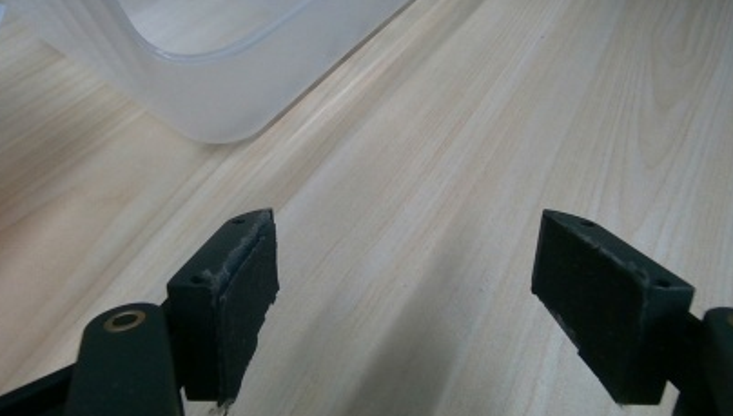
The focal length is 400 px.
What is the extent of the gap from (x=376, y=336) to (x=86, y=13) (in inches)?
5.22

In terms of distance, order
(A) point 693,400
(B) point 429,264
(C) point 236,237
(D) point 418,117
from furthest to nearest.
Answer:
(D) point 418,117 > (B) point 429,264 > (C) point 236,237 > (A) point 693,400

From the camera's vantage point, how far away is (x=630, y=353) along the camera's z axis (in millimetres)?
66

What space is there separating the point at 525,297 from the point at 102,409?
12.8 centimetres

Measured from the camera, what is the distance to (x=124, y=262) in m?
0.14

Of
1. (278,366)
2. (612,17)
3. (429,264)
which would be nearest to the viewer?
(278,366)

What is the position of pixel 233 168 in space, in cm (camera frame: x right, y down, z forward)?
(-5.3, -1.6, 15.8)

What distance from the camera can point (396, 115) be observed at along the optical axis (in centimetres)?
17.8

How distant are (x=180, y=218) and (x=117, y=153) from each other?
42mm

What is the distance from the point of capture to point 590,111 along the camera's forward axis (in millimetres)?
188

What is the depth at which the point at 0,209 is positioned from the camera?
14.2cm

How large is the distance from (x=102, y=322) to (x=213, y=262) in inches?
0.76

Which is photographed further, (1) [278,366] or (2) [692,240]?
(2) [692,240]

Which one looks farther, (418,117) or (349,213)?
(418,117)

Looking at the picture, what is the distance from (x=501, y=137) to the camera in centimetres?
17.6

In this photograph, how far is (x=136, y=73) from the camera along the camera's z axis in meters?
0.13

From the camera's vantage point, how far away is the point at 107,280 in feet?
0.43

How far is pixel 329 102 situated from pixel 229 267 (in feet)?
0.40

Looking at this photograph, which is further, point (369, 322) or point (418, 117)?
point (418, 117)

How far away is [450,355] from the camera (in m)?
0.13

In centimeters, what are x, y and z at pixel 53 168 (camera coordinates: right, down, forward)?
(-12.0, -1.5, 15.2)

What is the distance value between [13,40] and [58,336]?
0.484 ft

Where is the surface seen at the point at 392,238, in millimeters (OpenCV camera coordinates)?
(10, 12, 148)
